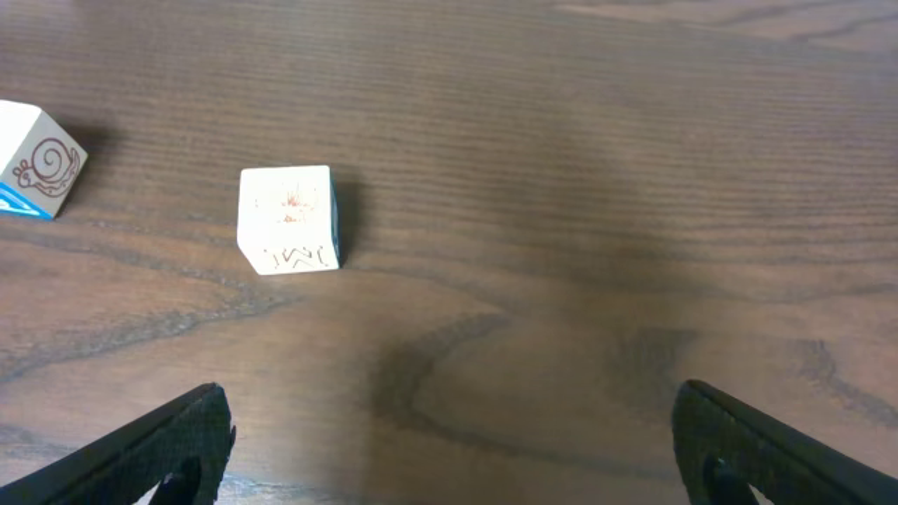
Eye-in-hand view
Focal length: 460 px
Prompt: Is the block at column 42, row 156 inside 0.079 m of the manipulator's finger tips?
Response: No.

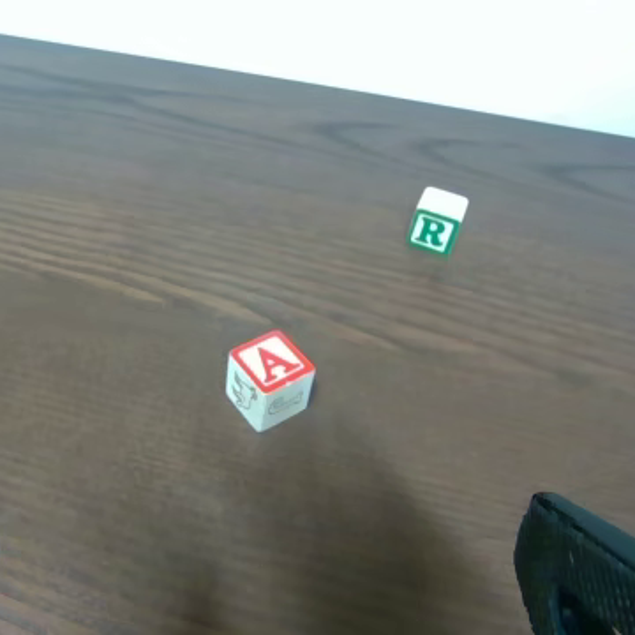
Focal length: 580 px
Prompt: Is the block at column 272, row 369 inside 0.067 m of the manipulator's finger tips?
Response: No.

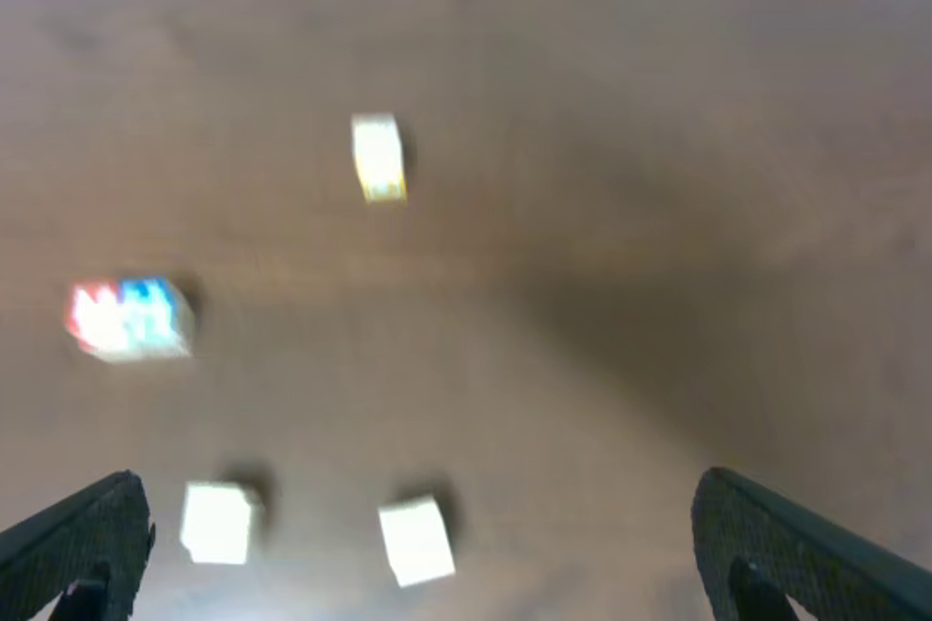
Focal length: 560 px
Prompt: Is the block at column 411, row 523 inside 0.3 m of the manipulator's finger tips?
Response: Yes.

